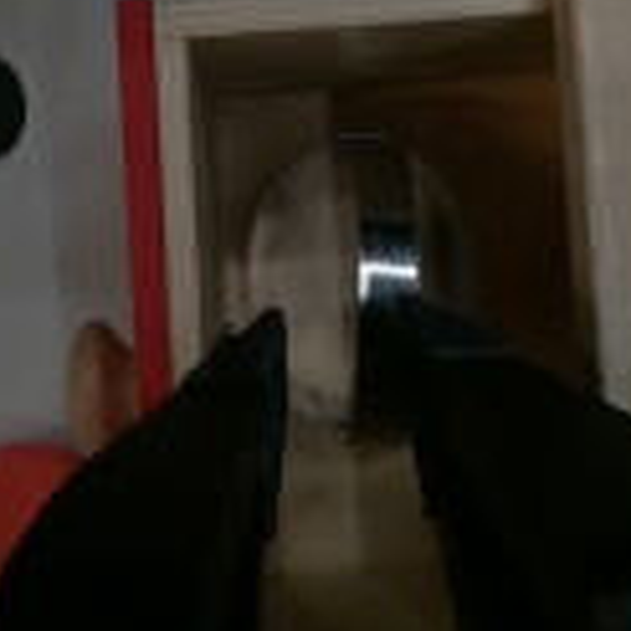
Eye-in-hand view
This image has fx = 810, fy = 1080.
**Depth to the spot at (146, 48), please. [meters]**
Approximately 0.132 meters

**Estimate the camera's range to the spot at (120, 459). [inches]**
Approximately 3.6 inches

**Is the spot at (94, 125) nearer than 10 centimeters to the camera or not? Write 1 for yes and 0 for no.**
0

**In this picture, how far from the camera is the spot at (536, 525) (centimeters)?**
Approximately 8.4 centimeters

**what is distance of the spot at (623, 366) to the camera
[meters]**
Approximately 0.132 meters

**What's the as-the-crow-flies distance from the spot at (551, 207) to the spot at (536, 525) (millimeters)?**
Approximately 155 millimeters

